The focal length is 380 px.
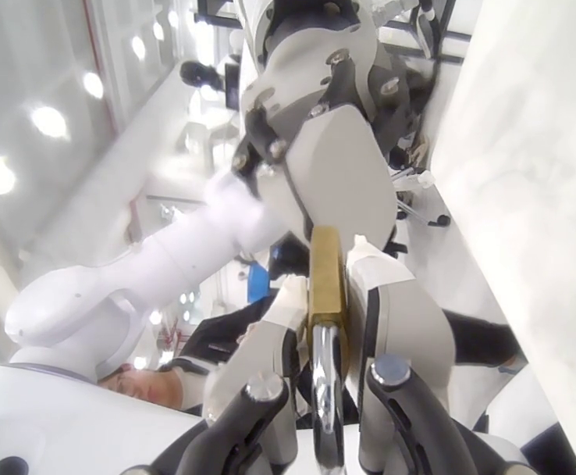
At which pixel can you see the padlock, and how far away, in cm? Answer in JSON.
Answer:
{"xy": [328, 269], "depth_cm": 10.8}

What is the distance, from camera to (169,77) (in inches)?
235.85

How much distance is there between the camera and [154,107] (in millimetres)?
5568

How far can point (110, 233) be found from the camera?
4.68 m

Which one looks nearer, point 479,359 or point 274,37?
point 274,37

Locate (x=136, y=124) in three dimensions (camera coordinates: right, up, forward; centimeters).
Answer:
(-195.0, 145.1, 539.6)

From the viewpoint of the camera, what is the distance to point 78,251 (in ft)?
14.82

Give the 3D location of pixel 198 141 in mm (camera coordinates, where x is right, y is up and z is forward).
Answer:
(-1175, 1260, 5429)

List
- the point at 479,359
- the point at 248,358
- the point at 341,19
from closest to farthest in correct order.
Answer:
the point at 248,358 < the point at 341,19 < the point at 479,359

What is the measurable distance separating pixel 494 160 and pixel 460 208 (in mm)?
77

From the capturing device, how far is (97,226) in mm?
4678

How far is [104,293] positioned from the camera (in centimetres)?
48.1

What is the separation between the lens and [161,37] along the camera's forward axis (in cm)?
570.4

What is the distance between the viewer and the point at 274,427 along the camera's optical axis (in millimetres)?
75

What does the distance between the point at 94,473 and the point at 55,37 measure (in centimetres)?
528.5

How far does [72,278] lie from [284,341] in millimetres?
466

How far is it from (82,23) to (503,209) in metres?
5.56

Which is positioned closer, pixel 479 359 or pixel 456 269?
pixel 479 359
